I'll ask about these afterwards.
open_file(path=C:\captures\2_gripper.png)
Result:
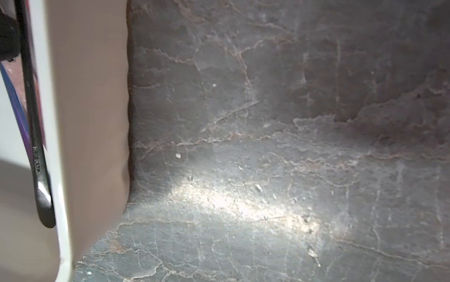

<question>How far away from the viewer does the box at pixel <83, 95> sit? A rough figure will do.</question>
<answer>13 cm.</answer>
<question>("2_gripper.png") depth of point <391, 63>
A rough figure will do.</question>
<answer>13 cm.</answer>
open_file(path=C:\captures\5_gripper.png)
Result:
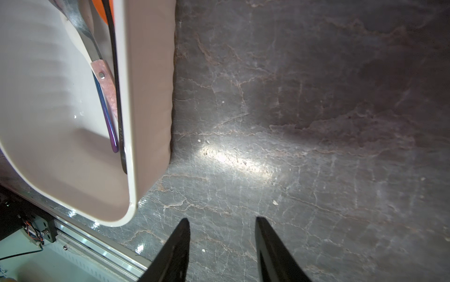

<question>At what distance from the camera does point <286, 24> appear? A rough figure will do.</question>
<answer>11 cm.</answer>
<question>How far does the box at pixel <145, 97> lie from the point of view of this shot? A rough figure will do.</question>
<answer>11 cm.</answer>
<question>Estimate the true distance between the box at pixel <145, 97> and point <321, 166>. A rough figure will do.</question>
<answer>15 cm.</answer>
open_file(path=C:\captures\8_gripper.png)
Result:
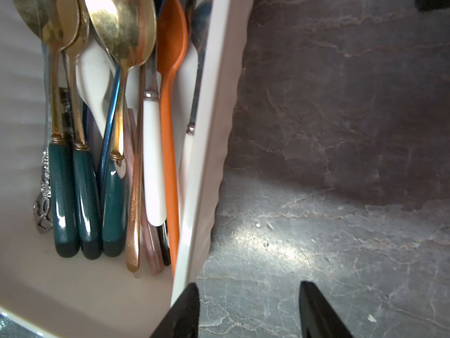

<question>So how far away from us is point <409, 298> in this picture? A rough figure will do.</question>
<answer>13 cm.</answer>
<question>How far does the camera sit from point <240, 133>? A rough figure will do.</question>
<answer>15 cm.</answer>
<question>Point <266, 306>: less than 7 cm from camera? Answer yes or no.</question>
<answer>No.</answer>
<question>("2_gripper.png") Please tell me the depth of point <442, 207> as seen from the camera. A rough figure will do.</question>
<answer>14 cm.</answer>
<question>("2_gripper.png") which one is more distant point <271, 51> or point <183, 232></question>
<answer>Point <183, 232>.</answer>
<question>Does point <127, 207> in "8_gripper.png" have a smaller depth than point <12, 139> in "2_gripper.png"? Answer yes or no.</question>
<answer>Yes.</answer>
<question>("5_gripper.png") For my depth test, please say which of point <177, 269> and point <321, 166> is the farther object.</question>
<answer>Point <321, 166>.</answer>
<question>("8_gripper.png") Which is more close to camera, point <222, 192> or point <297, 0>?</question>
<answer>Point <297, 0>.</answer>
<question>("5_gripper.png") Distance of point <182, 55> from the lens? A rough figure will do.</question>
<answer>14 cm.</answer>
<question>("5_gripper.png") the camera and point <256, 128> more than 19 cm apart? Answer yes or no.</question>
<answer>No.</answer>
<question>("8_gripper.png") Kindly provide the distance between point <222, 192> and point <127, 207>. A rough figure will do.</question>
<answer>7 cm.</answer>
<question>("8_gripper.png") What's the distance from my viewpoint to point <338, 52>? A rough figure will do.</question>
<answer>12 cm.</answer>
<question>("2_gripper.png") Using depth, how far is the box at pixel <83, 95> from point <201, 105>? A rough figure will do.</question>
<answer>6 cm.</answer>
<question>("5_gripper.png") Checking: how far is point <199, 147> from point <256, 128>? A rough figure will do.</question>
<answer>6 cm.</answer>
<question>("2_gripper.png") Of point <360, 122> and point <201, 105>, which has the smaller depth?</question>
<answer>Point <360, 122>.</answer>
